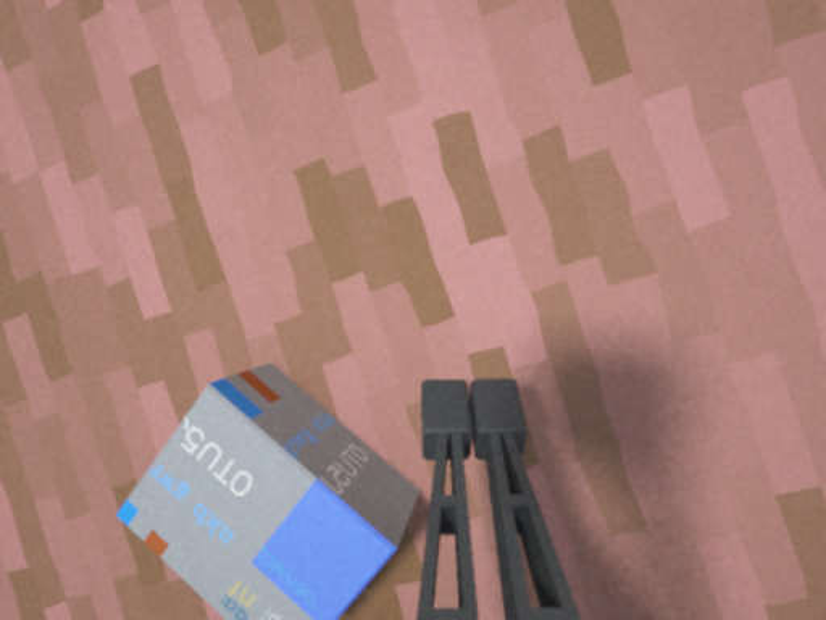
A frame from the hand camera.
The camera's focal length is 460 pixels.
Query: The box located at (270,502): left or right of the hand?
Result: Left.
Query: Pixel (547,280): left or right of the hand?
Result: Right.
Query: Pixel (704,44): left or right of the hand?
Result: Right.
